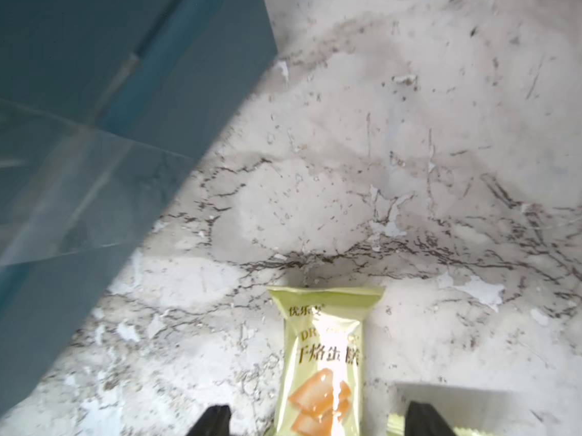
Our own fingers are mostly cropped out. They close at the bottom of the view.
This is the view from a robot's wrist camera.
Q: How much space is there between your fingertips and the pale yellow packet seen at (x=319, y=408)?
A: 6.8 centimetres.
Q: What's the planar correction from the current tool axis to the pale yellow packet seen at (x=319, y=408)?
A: Right by 0.3 centimetres, down by 5.0 centimetres.
